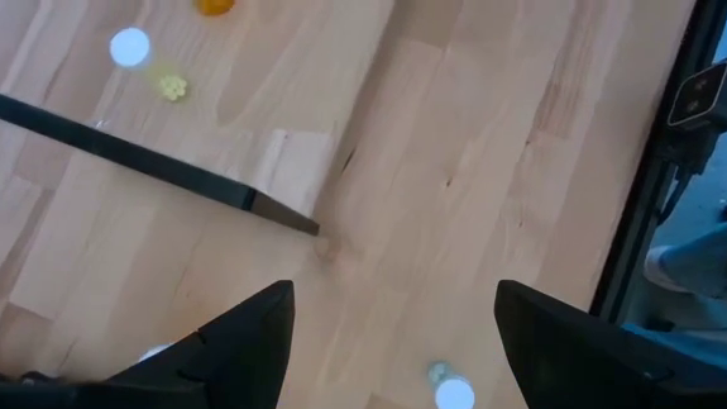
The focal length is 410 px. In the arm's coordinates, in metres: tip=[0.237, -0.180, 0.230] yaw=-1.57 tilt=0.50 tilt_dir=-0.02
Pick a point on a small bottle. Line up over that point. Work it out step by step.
Small bottle: pixel (130, 44)
Going straight down, the gripper lands at: (366, 297)
Offset right in the image ≈ -0.158 m
Offset up in the image ≈ 0.166 m
Image right, in the arm's axes = (cos(yaw), sin(yaw)) = (cos(-1.57), sin(-1.57)) = (0.001, -1.000)
Image up, in the arm's axes = (-sin(yaw), cos(yaw)) = (1.000, 0.001)
Move = offset right × image right + offset up × image up = -0.158 × (0.001, -1.000) + 0.166 × (1.000, 0.001) = (0.166, 0.158) m
Target = tip + move = (0.237, -0.180) + (0.166, 0.158) = (0.403, -0.022) m
Distance to move = √(0.166² + 0.158²) = 0.229 m
Already lined up (within 0.02 m)? 0.229 ≥ 0.02, so no
